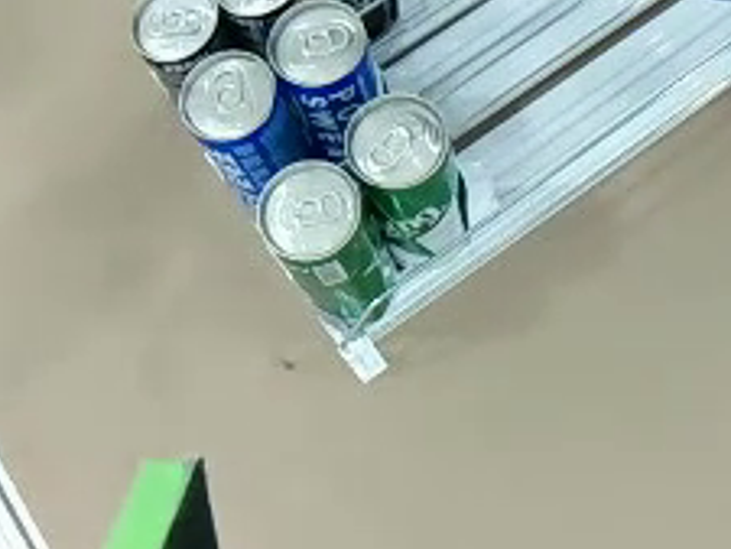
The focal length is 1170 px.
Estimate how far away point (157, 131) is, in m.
0.740
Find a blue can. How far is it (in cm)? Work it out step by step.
Location: (320, 50)
Opposite edges: (291, 96), (371, 60)
Size in the image = √((371 - 291)² + (96 - 60)²) = 88 px
True size ≈ 4.5 cm
Distance from the camera = focal length × true size / size in the image = 1170 × 4.5 / 88 = 59.8 cm
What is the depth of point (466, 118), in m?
0.724
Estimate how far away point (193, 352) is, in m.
0.682
